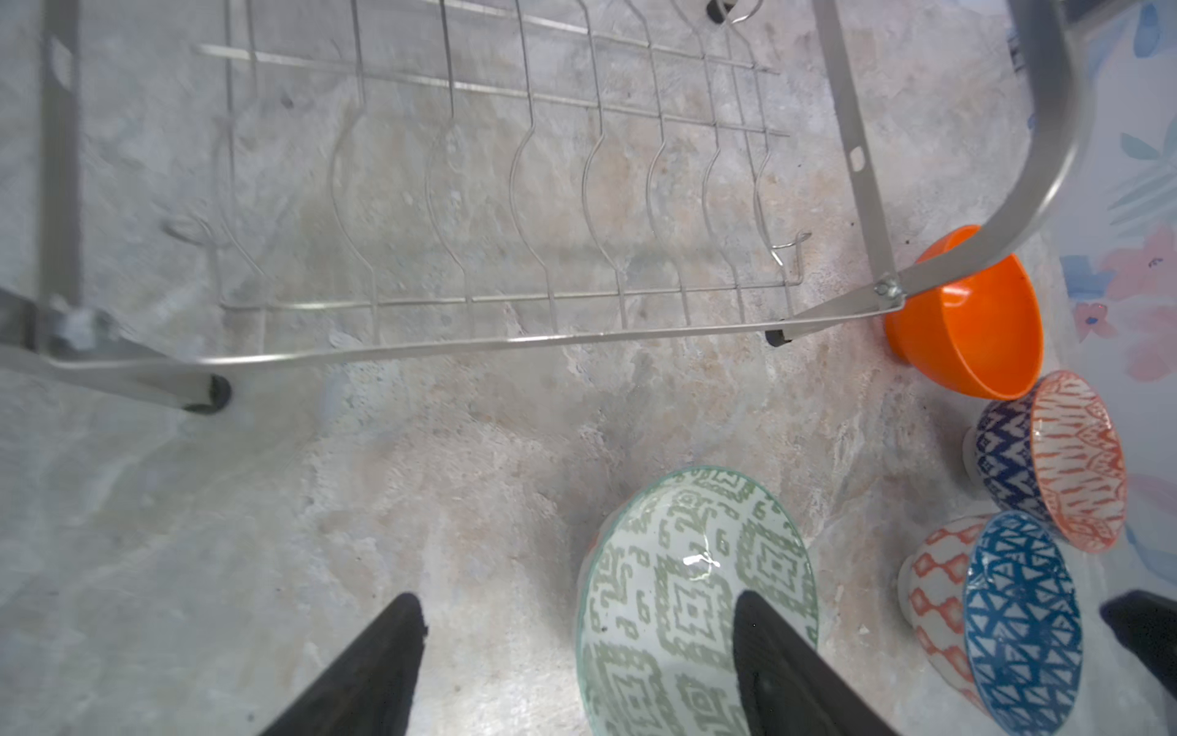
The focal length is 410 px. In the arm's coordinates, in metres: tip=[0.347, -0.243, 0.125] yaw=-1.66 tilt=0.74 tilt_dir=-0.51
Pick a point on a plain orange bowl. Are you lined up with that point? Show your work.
Plain orange bowl: at (975, 324)
Spot straight below the gripper: (498, 532)
Gap right in the picture ≈ 0.343 m
Gap up in the picture ≈ 0.122 m
Picture right, in the arm's axes = (cos(yaw), sin(yaw)) = (cos(-1.66), sin(-1.66)) = (-0.089, -0.996)
Picture up, in the arm's axes = (-sin(yaw), cos(yaw)) = (0.996, -0.089)
Move = gap right · picture right + gap up · picture up = 0.343 · (-0.089, -0.996) + 0.122 · (0.996, -0.089) = (0.091, -0.352) m
Goal = tip + move = (0.347, -0.243) + (0.091, -0.352) = (0.438, -0.595) m
Length of the move = √(0.091² + (-0.352)²) = 0.364 m
Lined up (within 0.02 m)? 0.364 ≥ 0.02, so no
